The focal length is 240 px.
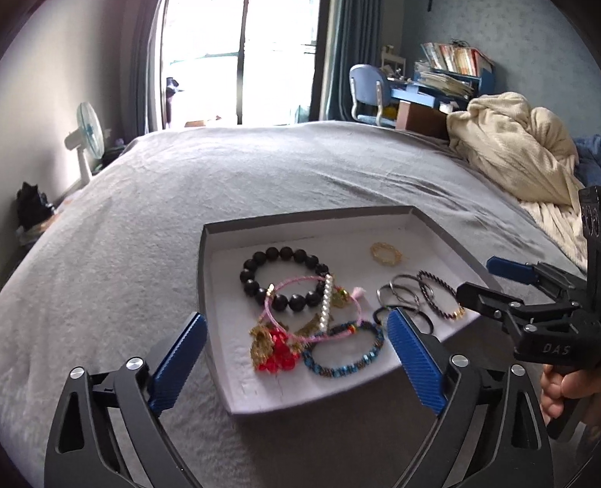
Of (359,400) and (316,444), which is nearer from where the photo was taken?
(316,444)

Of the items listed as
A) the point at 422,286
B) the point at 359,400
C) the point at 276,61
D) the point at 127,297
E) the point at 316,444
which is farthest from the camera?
the point at 276,61

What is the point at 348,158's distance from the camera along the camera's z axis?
0.591 meters

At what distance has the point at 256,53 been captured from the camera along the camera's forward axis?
6.084ft

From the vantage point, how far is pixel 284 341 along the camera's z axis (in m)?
0.163

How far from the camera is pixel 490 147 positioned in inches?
28.08

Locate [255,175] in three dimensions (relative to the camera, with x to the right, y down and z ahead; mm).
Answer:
(-85, -131, 434)

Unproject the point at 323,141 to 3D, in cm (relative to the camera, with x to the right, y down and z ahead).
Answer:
(7.6, -33.1, 71.7)

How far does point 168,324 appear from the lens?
17.1 cm

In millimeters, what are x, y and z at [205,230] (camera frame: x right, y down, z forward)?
(-99, -14, 233)

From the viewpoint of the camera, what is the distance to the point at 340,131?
2.794 feet

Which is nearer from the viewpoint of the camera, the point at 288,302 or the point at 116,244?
the point at 288,302

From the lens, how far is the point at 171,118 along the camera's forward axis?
81.53 inches

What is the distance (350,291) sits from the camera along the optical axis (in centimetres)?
22.6

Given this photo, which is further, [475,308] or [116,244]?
[116,244]

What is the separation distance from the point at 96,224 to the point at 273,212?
285mm

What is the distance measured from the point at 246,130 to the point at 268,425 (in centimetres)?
83.6

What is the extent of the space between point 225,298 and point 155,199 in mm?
251

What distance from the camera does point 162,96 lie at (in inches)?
70.39

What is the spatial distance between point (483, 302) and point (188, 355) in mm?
172

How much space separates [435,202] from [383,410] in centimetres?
42.8

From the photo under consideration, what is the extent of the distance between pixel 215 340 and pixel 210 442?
0.076m

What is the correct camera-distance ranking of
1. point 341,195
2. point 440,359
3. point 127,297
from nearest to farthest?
1. point 440,359
2. point 127,297
3. point 341,195
